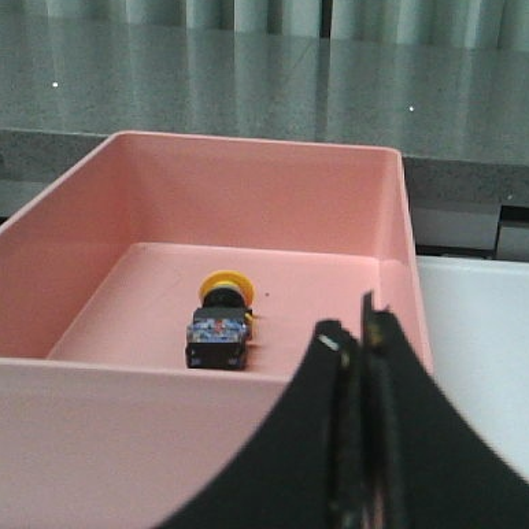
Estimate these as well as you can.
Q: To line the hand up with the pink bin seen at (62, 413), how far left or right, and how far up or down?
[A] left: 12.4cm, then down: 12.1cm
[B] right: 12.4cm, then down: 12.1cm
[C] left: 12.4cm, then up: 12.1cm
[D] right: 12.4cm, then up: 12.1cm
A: A
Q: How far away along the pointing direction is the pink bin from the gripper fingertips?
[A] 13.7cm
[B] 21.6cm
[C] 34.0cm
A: A
